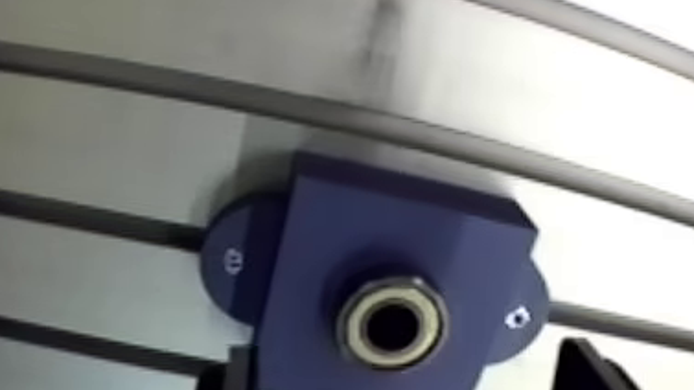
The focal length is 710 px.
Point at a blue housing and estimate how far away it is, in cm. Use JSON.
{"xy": [339, 238], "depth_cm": 20.2}
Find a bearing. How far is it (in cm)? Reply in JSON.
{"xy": [361, 324], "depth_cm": 20.7}
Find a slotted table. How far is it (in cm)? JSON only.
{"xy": [431, 46], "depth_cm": 19.9}
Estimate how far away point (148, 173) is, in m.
0.219
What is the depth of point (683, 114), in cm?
20.6
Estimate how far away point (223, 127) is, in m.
0.213
